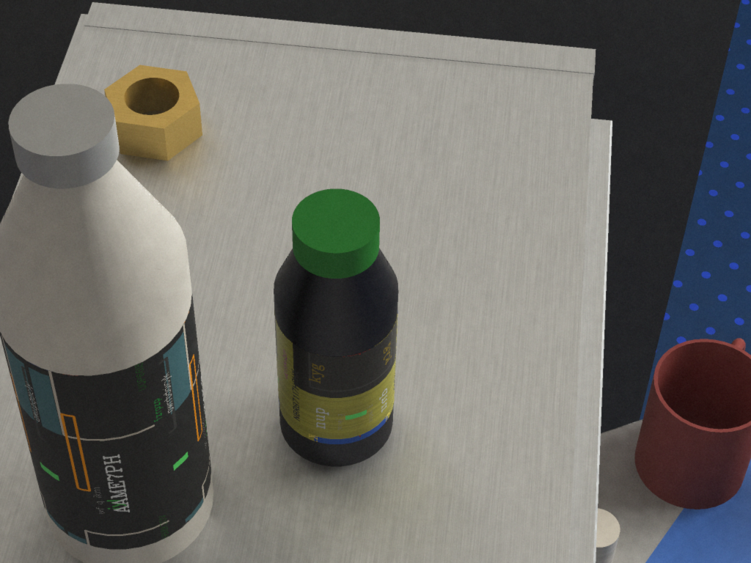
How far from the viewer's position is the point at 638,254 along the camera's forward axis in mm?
1765

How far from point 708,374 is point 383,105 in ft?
2.095

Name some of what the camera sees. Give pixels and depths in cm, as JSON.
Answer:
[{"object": "nut", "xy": [155, 96], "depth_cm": 73.8}]

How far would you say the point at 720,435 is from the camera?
122.3 centimetres

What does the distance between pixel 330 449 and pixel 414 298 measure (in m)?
0.092

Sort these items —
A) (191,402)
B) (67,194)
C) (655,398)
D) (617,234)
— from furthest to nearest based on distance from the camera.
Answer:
(617,234)
(655,398)
(191,402)
(67,194)

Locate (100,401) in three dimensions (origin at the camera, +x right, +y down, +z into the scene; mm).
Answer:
(-87, 38, 507)

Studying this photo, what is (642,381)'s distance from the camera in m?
1.971

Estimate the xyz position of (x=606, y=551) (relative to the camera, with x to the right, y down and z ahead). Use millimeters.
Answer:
(178, 208, 1234)

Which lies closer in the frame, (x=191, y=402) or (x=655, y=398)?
(x=191, y=402)

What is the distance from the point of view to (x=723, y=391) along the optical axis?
1.315 metres

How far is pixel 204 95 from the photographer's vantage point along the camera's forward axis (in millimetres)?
752

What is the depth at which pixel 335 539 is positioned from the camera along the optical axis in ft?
1.955

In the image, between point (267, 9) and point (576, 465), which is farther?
point (267, 9)

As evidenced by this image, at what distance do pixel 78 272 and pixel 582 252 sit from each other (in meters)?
0.281

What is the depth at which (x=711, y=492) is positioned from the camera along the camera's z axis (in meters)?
1.284

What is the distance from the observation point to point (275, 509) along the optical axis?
60.4 centimetres

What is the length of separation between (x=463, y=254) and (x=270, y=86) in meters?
0.136
